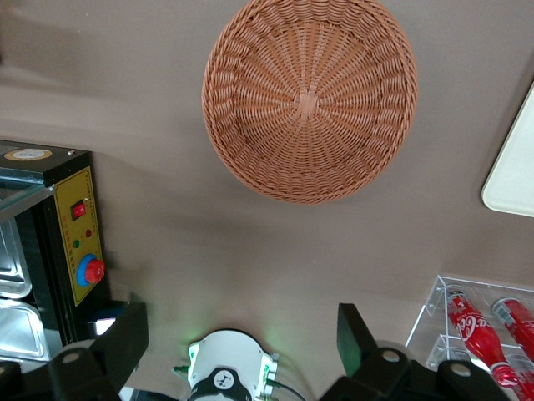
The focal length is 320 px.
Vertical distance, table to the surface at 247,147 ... 1.7 cm.
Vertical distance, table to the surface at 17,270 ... 10.5 cm.
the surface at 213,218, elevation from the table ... 0.0 cm.
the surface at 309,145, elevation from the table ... 1.9 cm.
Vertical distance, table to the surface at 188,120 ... 0.0 cm.
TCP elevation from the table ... 39.1 cm.
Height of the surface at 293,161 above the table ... 1.6 cm.
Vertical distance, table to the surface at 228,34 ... 5.7 cm.
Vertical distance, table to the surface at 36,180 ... 12.5 cm.
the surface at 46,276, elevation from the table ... 13.4 cm.
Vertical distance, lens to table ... 51.8 cm.
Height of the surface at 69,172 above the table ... 6.8 cm.
